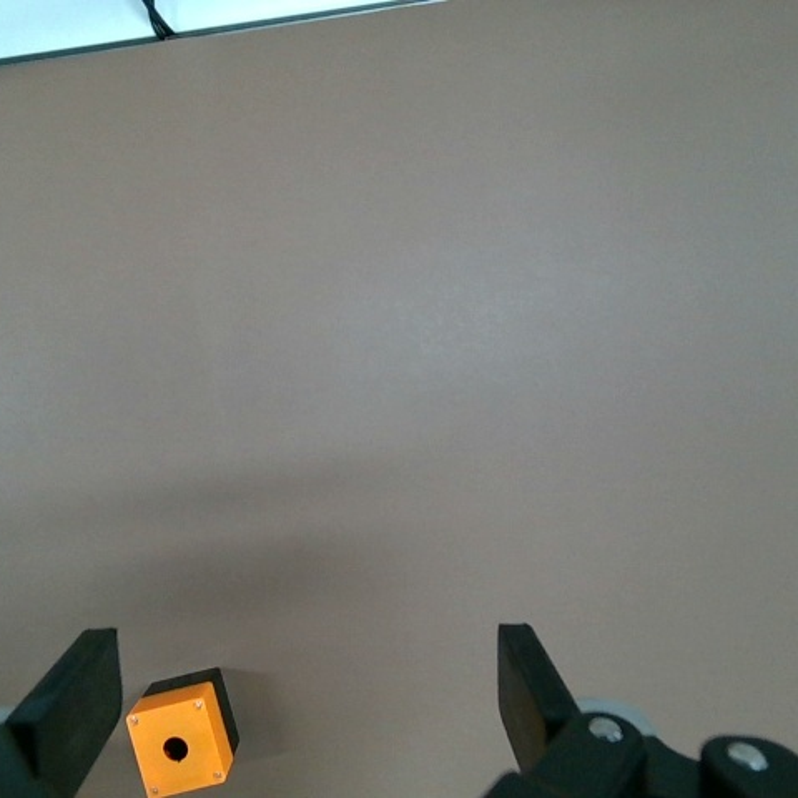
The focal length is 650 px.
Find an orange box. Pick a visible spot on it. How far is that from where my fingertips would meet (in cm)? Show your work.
Where the fingertips would meet: at (308, 635), depth: about 16.4 cm
Orange box: at (183, 730), depth: about 55.8 cm
Forward = object depth - fingertip depth = 55.8 - 16.4 = 39.4 cm
Right of the fingertips: about -13.6 cm
Down from the fingertips: about 22.8 cm
Total distance = sqrt(forward^2 + right^2 + down^2) = sqrt(39.4^2 + (-13.6)^2 + 22.8^2) = 47.5 cm
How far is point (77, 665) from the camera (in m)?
0.13
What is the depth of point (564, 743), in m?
0.10
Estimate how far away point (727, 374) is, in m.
0.59
